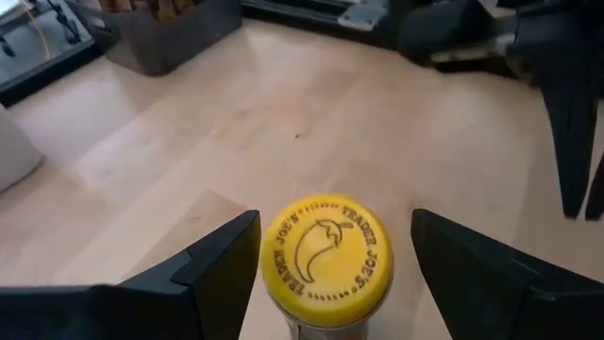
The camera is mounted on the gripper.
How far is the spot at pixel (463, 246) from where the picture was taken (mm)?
about 75 millimetres
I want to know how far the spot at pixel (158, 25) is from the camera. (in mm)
about 354 millimetres
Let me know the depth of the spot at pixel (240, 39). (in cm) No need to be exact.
about 44 centimetres
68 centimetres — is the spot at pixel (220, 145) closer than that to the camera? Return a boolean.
true
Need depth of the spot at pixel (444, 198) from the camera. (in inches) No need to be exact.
about 10 inches
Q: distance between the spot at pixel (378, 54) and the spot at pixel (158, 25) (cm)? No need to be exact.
about 27 centimetres
